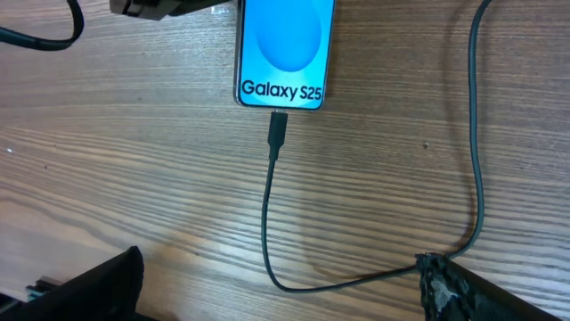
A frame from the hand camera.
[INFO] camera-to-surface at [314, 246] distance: 26.0 centimeters
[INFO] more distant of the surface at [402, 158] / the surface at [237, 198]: the surface at [237, 198]
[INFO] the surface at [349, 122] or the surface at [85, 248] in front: the surface at [349, 122]
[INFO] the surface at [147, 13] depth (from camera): 16.0 centimeters
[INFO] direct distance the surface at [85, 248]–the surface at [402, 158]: 39.8 centimeters
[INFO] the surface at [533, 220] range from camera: 19.9 centimeters
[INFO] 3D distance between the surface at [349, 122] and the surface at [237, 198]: 12.6 centimeters
